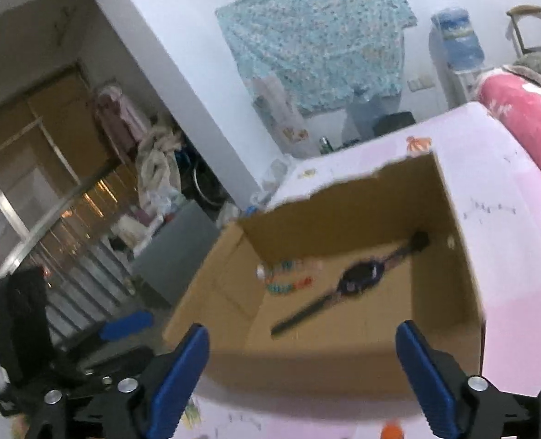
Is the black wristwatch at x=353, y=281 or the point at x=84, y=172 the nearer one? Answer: the black wristwatch at x=353, y=281
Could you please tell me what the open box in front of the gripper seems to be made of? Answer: Brown cardboard
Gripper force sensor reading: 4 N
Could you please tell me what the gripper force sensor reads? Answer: The gripper force sensor reads 4 N.
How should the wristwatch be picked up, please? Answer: Gently, avoiding pressure on its face
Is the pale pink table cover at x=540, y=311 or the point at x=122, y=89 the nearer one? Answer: the pale pink table cover at x=540, y=311
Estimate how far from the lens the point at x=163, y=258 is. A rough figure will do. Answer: 4 feet
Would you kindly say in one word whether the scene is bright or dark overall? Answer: Bright
